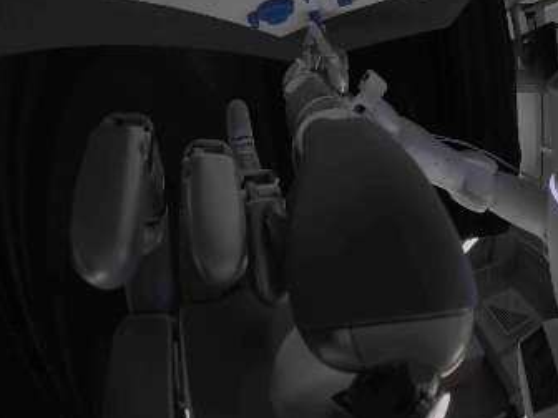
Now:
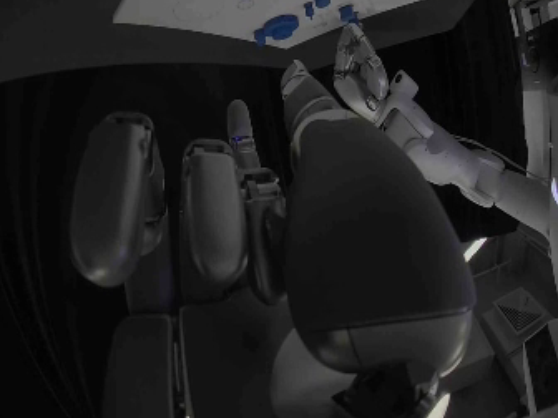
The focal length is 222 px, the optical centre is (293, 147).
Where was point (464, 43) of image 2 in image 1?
[459, 43]
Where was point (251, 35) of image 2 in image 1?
[244, 18]
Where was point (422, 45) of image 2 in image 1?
[417, 43]
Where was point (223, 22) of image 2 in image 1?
[215, 1]
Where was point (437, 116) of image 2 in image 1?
[431, 115]
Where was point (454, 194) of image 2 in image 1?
[446, 193]
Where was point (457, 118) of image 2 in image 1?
[451, 117]
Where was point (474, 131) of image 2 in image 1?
[467, 131]
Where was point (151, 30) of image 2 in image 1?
[140, 7]
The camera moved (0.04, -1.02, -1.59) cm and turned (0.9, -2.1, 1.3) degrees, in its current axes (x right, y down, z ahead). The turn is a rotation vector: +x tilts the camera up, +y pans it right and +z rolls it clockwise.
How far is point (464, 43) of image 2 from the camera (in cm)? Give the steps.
Match in image 1: (459, 43)
Lens distortion: too large to triangulate
Depth by eye ~ 109.7 cm
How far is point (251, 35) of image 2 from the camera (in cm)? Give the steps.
Match in image 1: (244, 18)
Lens distortion: too large to triangulate
Depth by eye ~ 38.3 cm
